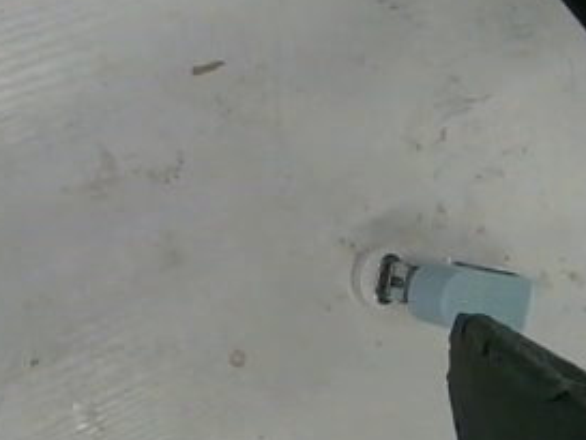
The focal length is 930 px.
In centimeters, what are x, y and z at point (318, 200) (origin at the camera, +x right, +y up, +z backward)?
(0.9, 0.7, -36.4)

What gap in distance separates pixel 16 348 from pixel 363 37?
177 millimetres

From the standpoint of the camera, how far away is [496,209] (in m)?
0.39

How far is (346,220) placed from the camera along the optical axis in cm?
36.9

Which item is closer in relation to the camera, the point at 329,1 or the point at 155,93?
the point at 155,93

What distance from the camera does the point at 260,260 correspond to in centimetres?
35.7

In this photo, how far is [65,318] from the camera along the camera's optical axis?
33.1cm

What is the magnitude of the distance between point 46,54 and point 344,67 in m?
0.12

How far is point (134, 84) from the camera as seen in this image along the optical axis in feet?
1.10

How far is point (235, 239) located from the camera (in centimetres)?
35.3

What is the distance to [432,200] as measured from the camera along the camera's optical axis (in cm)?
38.1

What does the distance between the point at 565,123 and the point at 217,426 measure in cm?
19.2

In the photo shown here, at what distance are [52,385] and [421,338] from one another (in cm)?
14.9

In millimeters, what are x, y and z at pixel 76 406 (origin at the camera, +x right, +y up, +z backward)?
(-80, -69, -335)

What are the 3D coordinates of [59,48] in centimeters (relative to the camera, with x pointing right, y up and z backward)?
(-8.4, 6.1, -32.4)

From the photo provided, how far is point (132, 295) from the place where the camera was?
13.37 inches

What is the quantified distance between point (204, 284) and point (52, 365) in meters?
0.06

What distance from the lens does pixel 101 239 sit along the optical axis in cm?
33.4
